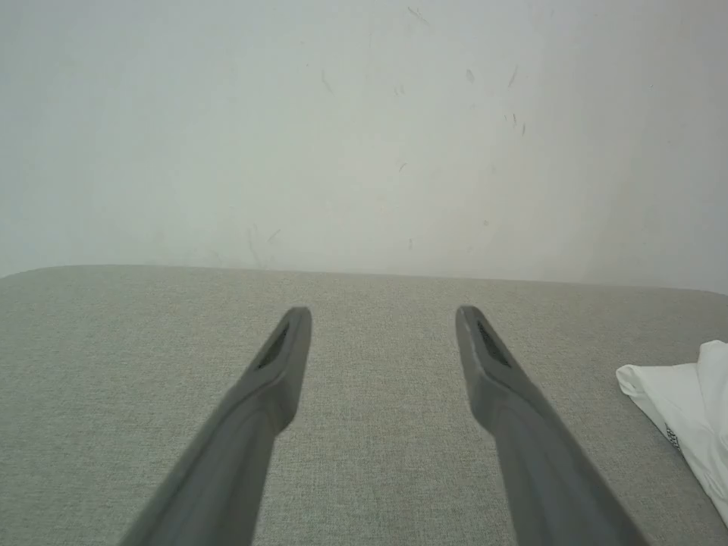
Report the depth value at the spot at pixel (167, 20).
about 484 mm

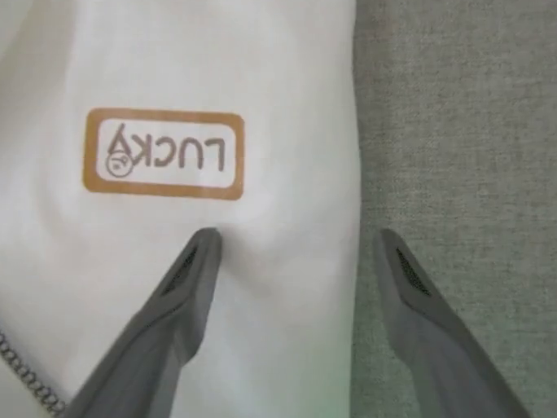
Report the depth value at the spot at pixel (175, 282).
about 93 mm

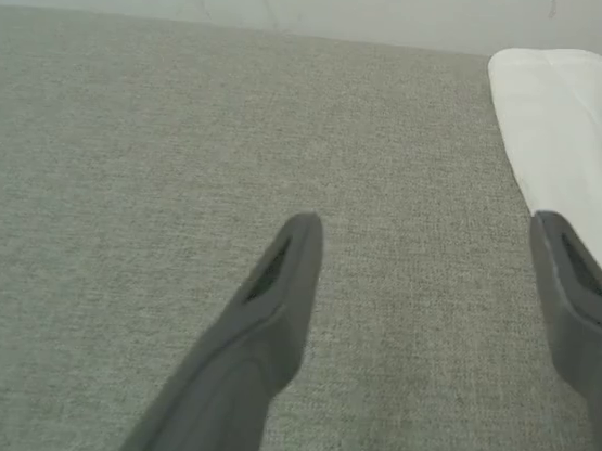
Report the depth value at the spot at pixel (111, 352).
about 171 mm

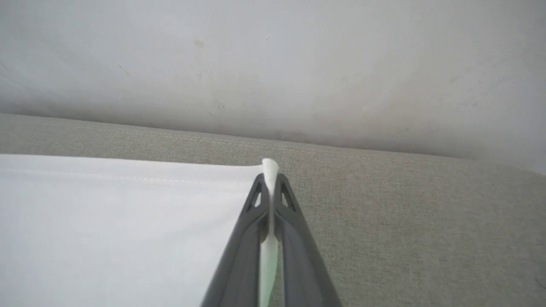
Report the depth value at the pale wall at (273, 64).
about 216 mm

